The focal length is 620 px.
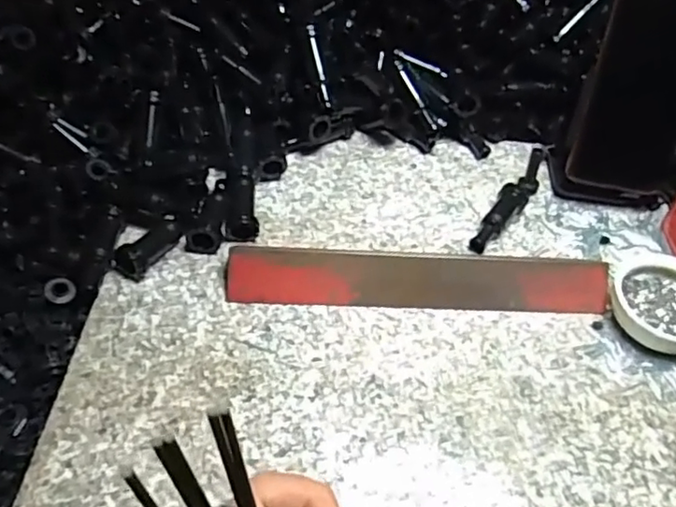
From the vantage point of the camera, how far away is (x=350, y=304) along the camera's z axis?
41.2 cm

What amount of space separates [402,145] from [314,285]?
0.616ft

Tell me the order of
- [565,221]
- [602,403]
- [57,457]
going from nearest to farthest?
[57,457], [602,403], [565,221]

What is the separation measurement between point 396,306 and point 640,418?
0.547ft

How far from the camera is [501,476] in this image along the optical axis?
34.6 centimetres

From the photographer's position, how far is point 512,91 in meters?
0.540

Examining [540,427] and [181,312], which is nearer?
[540,427]

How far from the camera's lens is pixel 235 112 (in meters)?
0.500

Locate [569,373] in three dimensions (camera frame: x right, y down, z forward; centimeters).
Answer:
(15.0, 7.7, 39.4)

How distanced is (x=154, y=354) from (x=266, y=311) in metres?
0.074

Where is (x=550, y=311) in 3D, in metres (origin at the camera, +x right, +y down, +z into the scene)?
(0.149, 0.041, 0.429)

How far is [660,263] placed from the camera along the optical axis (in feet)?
1.432

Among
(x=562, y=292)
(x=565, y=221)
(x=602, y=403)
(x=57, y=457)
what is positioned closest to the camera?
(x=57, y=457)

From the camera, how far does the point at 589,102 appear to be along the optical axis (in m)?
0.468

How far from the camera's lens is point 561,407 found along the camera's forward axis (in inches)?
14.85

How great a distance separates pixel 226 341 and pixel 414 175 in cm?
21.8

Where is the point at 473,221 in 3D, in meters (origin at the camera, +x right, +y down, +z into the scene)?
(0.107, -0.026, 0.482)

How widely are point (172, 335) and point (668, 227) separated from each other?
384 mm

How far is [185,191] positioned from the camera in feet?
1.498

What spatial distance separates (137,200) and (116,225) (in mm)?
30

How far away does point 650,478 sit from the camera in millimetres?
350

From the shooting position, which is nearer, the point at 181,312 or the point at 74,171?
the point at 181,312

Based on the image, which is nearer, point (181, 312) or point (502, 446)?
point (502, 446)
